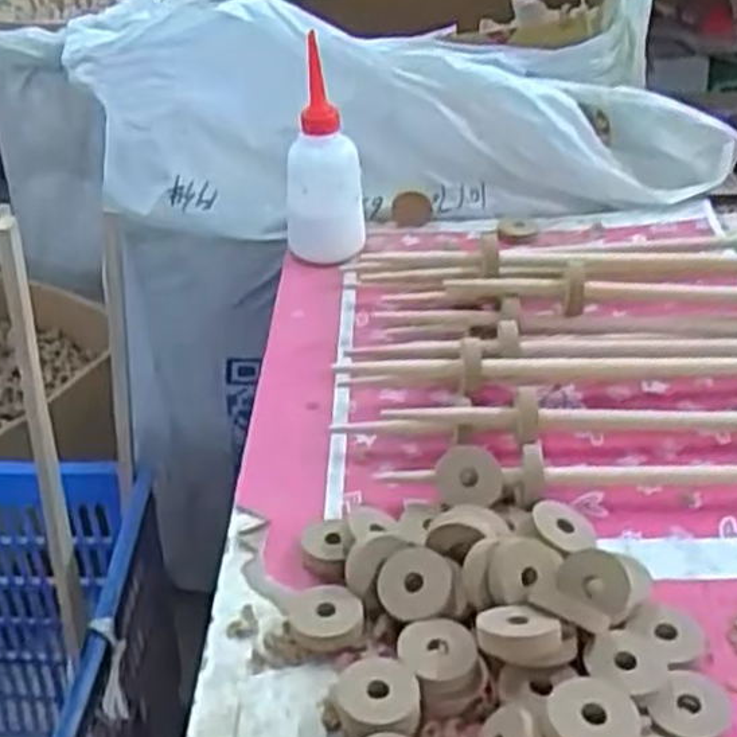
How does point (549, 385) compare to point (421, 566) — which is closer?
point (421, 566)

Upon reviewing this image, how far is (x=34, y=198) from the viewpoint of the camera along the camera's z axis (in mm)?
1567

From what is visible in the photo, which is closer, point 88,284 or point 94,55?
point 94,55

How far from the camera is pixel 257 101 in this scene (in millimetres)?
864

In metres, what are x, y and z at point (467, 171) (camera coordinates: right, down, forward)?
(0.084, -0.169, 0.864)

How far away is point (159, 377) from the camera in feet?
3.446

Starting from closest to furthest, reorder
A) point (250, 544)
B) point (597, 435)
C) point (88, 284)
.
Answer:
point (250, 544) < point (597, 435) < point (88, 284)

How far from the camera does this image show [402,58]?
0.825 metres

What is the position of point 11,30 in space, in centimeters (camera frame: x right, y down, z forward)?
(-54.4, -51.5, 148.1)

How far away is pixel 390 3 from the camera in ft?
3.924

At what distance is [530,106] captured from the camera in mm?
826

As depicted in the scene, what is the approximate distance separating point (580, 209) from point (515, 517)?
1.274 feet

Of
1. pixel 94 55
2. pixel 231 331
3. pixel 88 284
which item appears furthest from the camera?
pixel 88 284

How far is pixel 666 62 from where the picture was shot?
2000mm

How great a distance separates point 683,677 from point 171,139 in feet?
2.009

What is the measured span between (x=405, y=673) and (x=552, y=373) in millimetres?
241

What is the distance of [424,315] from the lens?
0.691m

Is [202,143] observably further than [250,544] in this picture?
Yes

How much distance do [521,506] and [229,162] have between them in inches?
18.04

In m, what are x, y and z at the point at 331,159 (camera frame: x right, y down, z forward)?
(-0.028, -0.157, 0.752)

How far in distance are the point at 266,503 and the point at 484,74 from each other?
0.420 meters

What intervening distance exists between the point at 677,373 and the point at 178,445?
0.640m

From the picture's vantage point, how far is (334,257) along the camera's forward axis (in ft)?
2.676
